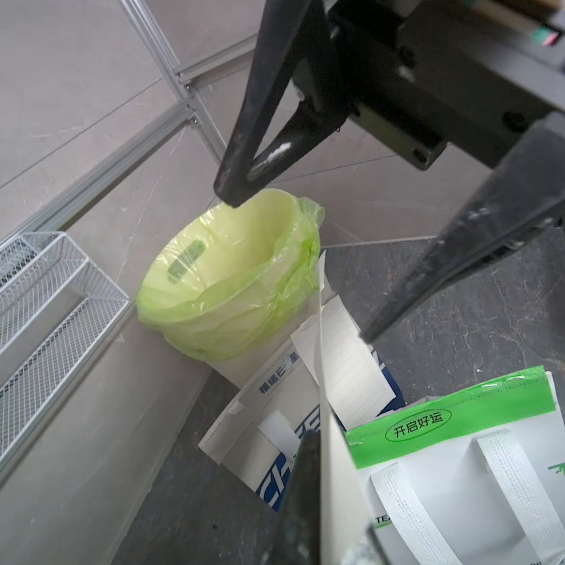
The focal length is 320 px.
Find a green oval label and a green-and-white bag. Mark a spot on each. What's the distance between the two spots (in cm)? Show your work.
Green oval label: at (415, 425), depth: about 24.6 cm
Green-and-white bag: at (464, 463), depth: about 25.2 cm
Gap across the image: about 5.0 cm
Depth gap = 25.2 - 24.6 = 0.6 cm
Straight-line distance = sqrt(gap across the image^2 + depth gap^2) = sqrt(5.0^2 + 0.6^2) = 5.0 cm
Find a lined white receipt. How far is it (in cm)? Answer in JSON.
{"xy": [360, 393], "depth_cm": 36.6}
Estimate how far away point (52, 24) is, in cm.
52.9
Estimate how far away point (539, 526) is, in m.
0.22
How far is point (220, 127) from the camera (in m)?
0.79
